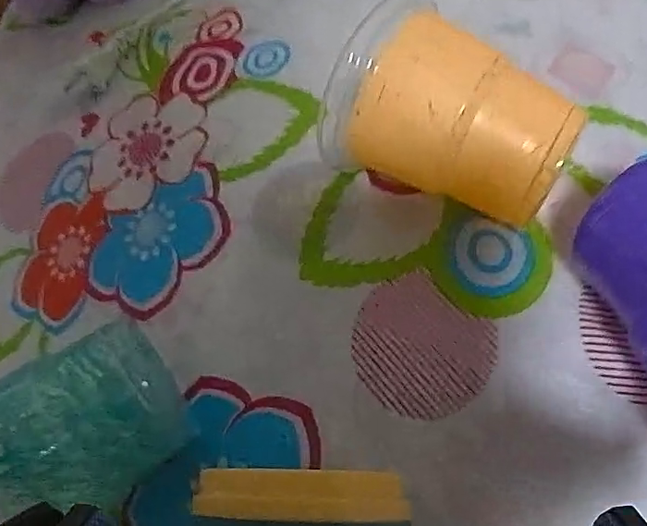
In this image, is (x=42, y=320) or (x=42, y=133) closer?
(x=42, y=320)

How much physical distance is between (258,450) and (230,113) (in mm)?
166

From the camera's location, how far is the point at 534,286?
204 millimetres

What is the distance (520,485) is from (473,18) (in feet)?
0.745

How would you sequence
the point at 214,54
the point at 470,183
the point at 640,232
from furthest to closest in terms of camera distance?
the point at 214,54 > the point at 470,183 > the point at 640,232

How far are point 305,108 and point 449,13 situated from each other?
0.311 ft

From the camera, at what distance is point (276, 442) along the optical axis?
7.97 inches

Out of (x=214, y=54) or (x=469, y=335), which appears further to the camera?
(x=214, y=54)

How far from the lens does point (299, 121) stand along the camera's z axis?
266 millimetres

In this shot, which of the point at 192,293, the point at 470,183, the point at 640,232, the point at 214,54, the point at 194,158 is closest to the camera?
the point at 640,232

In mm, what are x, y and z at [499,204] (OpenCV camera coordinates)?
(60, -21, 191)

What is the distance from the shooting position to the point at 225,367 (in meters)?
0.221

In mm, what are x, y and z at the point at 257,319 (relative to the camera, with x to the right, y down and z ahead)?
(-26, 22, 226)

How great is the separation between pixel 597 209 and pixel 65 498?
0.197 meters

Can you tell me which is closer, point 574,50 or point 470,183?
point 470,183

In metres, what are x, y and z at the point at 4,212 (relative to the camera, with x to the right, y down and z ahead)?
(-0.186, -0.036, 0.296)

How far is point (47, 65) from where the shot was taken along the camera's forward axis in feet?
1.146

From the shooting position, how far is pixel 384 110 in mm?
185

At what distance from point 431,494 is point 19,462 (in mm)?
139

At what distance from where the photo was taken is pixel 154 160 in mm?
279

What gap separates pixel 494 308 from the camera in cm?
20.4

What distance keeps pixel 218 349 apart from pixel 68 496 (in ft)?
0.279

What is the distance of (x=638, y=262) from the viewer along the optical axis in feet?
0.500
